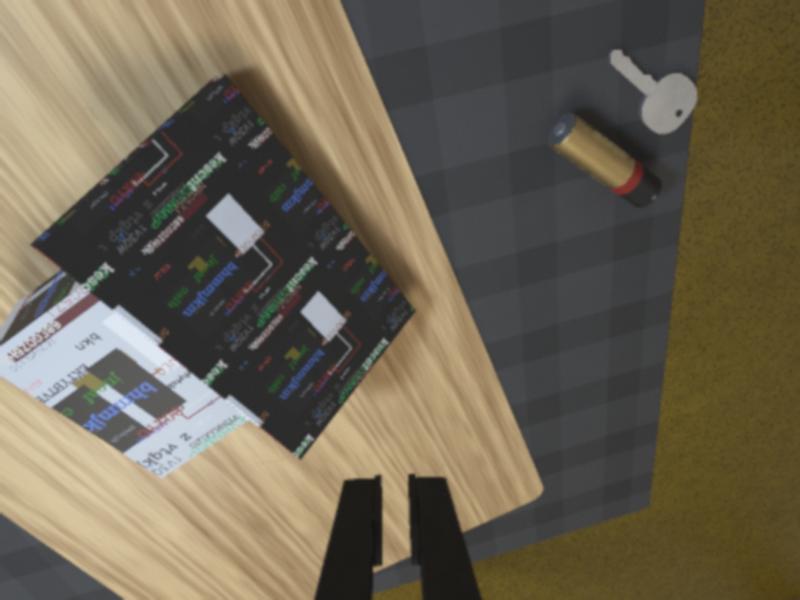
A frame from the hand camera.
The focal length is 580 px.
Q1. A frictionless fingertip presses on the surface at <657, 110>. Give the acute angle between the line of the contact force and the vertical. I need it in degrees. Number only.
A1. 0

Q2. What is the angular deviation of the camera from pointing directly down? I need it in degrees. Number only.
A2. 35

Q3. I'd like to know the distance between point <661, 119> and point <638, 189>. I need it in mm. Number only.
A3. 37

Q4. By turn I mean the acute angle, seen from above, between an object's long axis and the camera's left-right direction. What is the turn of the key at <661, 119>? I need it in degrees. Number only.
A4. 35

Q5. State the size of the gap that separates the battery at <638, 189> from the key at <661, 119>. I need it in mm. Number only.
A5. 17

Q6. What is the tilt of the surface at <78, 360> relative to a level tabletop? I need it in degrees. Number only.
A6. 0

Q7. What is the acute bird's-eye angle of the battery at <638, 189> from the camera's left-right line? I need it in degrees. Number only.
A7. 34

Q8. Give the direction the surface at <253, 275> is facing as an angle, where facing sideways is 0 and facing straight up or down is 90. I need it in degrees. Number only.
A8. 59

